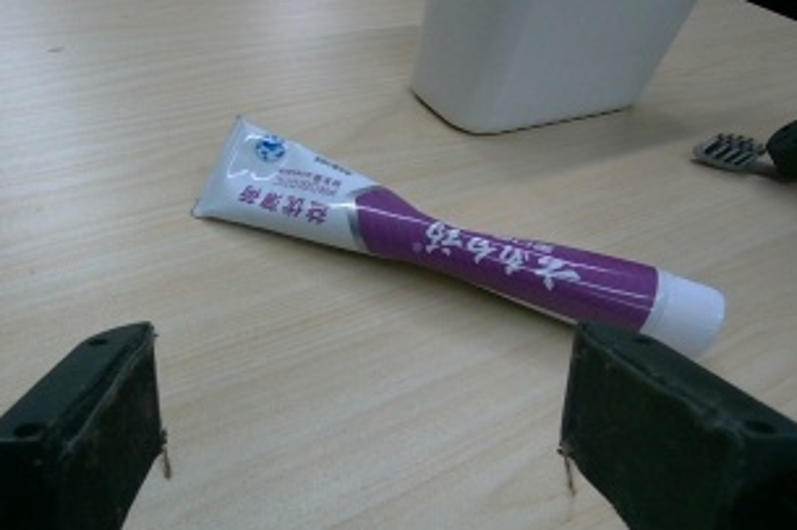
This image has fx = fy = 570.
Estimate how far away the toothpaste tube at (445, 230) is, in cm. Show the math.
True size ≈ 19.0 cm
Opposite edges: (217, 166), (722, 309)
Size in the image = √((722 - 217)² + (309 - 166)²) = 525 px
Distance = focal length · true size / size in the image = 570 · 19.0 / 525 = 20.6 cm
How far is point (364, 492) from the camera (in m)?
0.158
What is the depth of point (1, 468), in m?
0.063
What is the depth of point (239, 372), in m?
0.183
